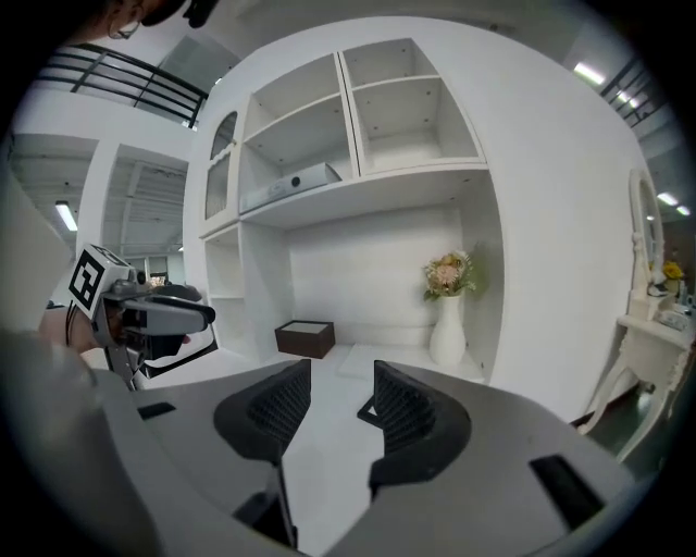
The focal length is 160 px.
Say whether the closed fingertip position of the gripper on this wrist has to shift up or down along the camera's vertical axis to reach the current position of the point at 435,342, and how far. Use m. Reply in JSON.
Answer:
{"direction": "down", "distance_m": 0.122}

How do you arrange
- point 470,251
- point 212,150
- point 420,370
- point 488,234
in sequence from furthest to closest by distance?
point 212,150 > point 470,251 > point 488,234 > point 420,370

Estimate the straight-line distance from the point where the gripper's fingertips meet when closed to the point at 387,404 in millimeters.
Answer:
45

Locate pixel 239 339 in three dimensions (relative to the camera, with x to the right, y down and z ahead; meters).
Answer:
(-0.512, 0.291, 0.706)

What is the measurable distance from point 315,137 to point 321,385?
2.763 feet

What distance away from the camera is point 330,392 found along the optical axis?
0.378 metres

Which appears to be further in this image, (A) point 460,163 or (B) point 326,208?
(B) point 326,208

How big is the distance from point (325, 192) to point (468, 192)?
15.32 inches

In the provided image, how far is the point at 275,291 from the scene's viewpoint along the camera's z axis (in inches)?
24.75

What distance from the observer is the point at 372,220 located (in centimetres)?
57.8

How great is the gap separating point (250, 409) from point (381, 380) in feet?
0.241

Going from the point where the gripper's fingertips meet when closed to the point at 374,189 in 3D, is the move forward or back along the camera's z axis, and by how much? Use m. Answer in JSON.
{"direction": "forward", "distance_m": 0.274}

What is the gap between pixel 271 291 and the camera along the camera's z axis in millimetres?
606

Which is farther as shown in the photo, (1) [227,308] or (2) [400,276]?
(1) [227,308]

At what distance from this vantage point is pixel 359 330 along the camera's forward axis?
0.621m

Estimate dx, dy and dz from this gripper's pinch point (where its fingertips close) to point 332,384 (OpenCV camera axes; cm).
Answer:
(-2.5, 23.2, 30.1)

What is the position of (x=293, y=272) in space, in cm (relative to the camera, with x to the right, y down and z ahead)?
(-22.9, -3.7, 72.0)

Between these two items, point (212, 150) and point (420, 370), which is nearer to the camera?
point (420, 370)

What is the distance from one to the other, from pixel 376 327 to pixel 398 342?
96 millimetres

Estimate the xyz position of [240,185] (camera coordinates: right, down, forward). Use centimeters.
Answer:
(-35.5, -32.8, 46.5)

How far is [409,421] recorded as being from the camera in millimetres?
60

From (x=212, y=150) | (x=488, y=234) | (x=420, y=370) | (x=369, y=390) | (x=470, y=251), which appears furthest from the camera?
(x=212, y=150)

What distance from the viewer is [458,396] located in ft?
0.166

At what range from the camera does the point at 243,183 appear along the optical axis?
47.3 cm

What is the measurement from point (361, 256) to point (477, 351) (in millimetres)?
489

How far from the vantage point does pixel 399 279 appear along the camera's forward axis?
0.566 m

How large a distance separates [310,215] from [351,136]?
28.7cm
